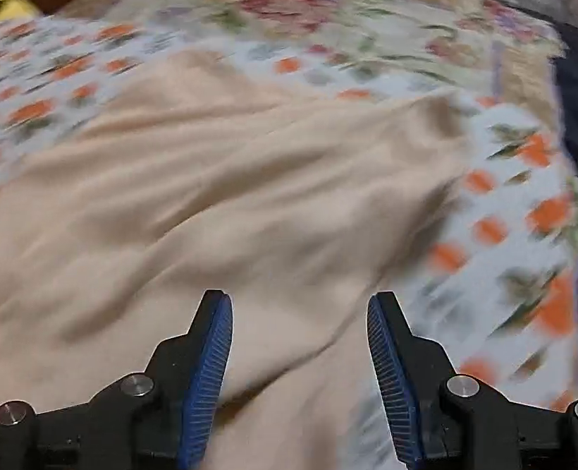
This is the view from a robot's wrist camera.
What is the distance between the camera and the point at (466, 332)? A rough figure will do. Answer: The camera is 19cm from the point at (466, 332).
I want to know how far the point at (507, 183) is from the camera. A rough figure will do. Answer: The depth is 24cm.
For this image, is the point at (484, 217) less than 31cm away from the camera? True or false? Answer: True.
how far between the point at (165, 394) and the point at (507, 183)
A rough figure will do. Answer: Close to 23cm.
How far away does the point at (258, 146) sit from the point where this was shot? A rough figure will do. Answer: It's 24cm away.
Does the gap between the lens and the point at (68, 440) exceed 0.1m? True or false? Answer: False.
